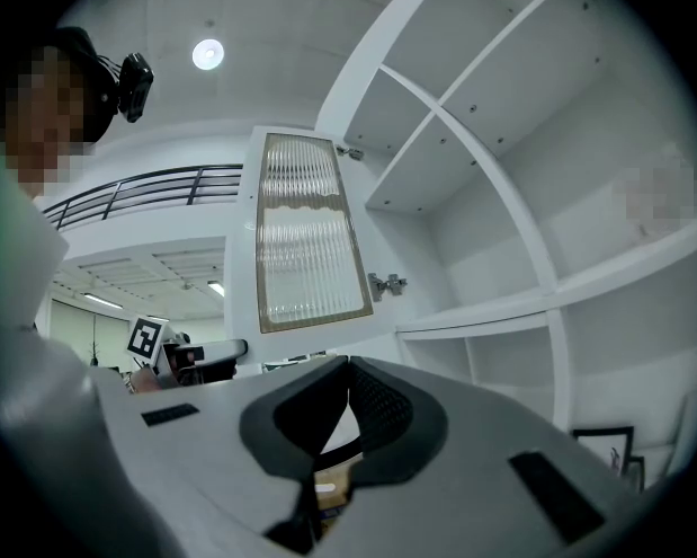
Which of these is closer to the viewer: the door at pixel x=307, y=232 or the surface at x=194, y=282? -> The door at pixel x=307, y=232.
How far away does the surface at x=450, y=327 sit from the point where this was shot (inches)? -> About 9.0 inches.
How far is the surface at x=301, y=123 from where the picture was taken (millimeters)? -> About 2348 millimeters.
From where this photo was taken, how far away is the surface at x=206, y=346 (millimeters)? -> About 189 millimeters.
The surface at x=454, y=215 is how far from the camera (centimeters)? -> About 41.8 centimeters.
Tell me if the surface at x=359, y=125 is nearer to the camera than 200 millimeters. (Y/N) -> N.
